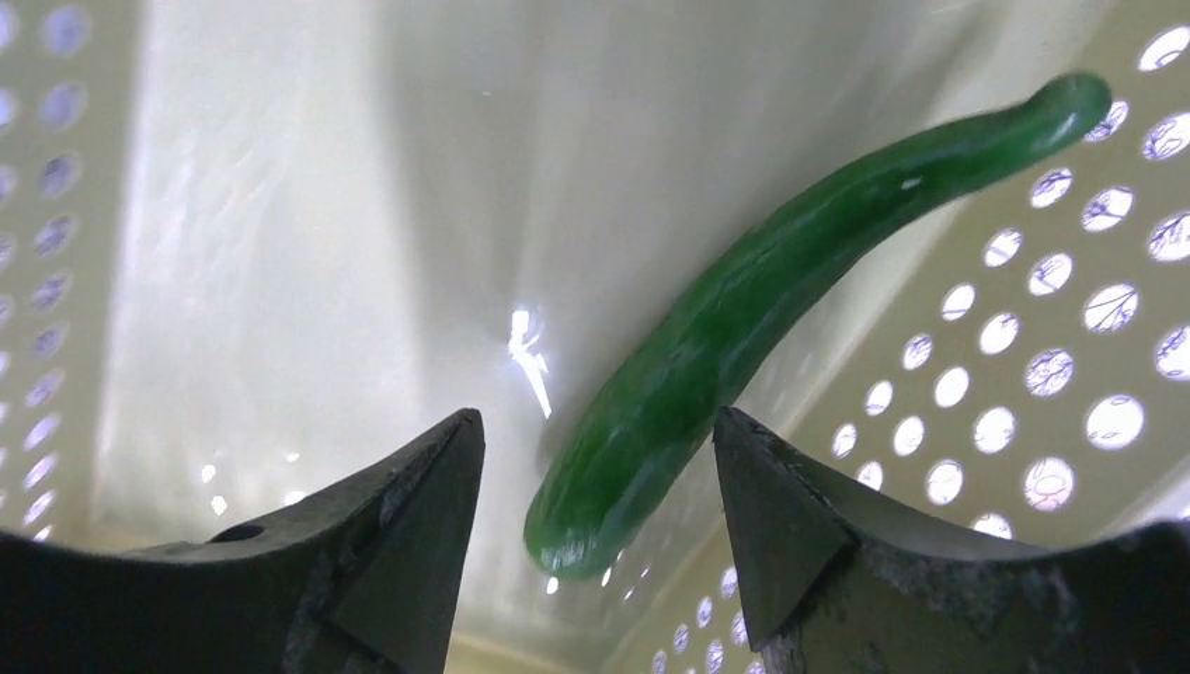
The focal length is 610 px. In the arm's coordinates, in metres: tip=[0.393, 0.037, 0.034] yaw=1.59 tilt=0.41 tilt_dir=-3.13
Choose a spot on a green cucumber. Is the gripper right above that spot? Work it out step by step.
Green cucumber: at (786, 282)
Going straight down, the gripper lands at: (597, 396)
Gap right in the picture ≈ 0.045 m
Gap up in the picture ≈ 0.033 m
Picture right, in the arm's axes = (cos(yaw), sin(yaw)) = (cos(1.59), sin(1.59)) = (-0.019, 1.000)
Picture up, in the arm's axes = (-sin(yaw), cos(yaw)) = (-1.000, -0.019)
Move = gap right × picture right + gap up × picture up = 0.045 × (-0.019, 1.000) + 0.033 × (-1.000, -0.019) = (-0.034, 0.044) m
Goal = tip + move = (0.393, 0.037) + (-0.034, 0.044) = (0.359, 0.081) m
Length of the move = √((-0.034)² + 0.044²) = 0.056 m
Lined up (within 0.02 m)? 0.056 ≥ 0.02, so no
